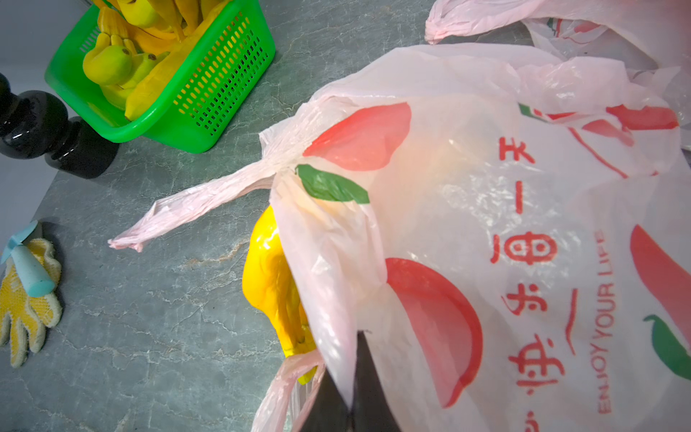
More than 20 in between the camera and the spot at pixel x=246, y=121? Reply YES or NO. NO.
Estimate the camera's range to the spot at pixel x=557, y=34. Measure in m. 0.229 m.
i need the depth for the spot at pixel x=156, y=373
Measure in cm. 26.2 cm.
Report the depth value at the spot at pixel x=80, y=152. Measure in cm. 39.0 cm.
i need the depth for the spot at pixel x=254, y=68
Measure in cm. 33.8 cm.
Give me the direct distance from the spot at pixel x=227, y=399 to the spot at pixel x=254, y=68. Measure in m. 0.369 m.
